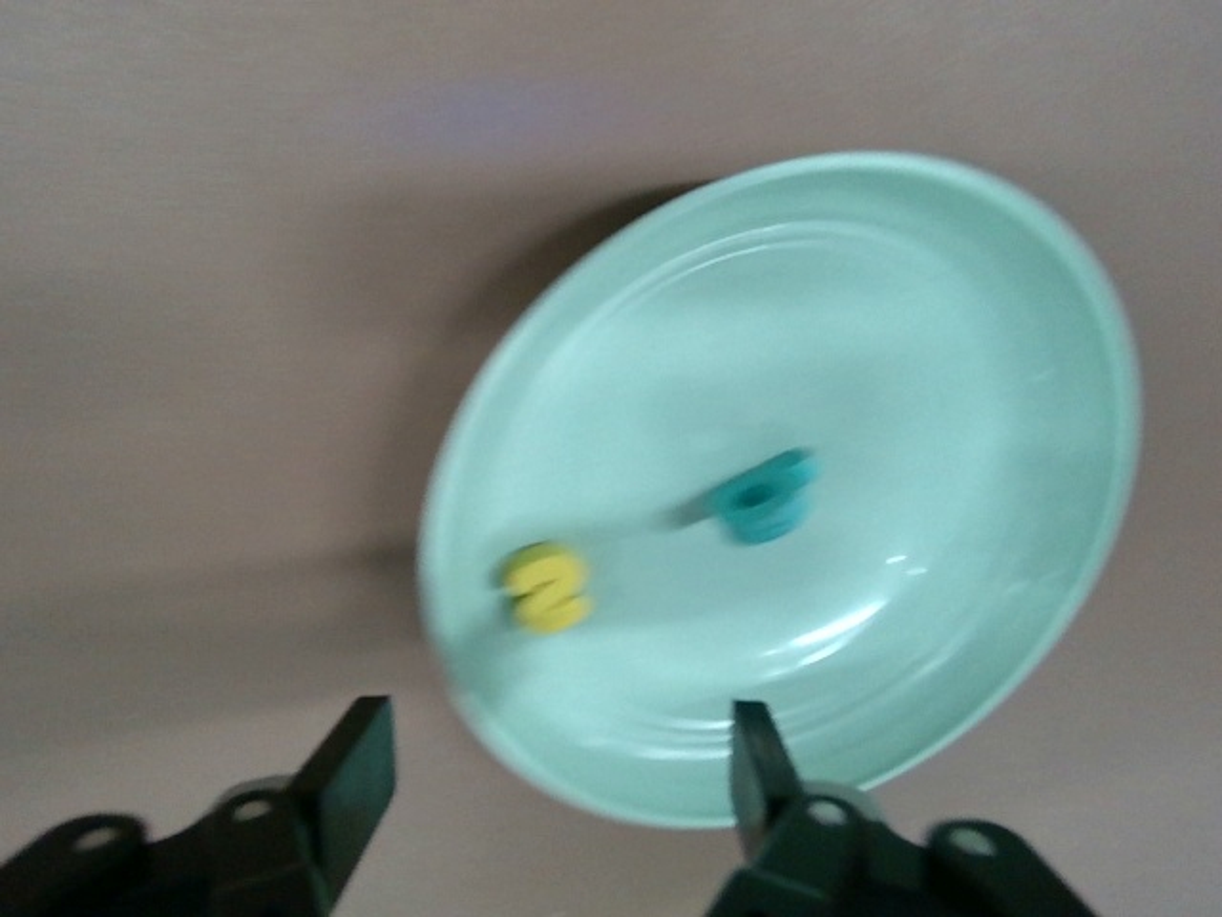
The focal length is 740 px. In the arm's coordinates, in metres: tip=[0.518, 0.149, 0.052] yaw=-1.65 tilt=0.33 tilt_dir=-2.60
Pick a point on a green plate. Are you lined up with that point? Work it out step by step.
Green plate: pixel (884, 314)
Where the gripper would land: (542, 617)
Offset right in the picture ≈ 0.096 m
Offset up in the picture ≈ 0.079 m
Picture right, in the arm's axes = (cos(yaw), sin(yaw)) = (cos(-1.65), sin(-1.65)) = (-0.079, -0.997)
Picture up, in the arm's axes = (-sin(yaw), cos(yaw)) = (0.997, -0.079)
Move = offset right · picture right + offset up · picture up = 0.096 · (-0.079, -0.997) + 0.079 · (0.997, -0.079) = (0.071, -0.102) m
Target = tip + move = (0.518, 0.149) + (0.071, -0.102) = (0.589, 0.047) m
Length of the move = √(0.071² + (-0.102)²) = 0.124 m
Lined up (within 0.02 m)? 0.124 ≥ 0.02, so no
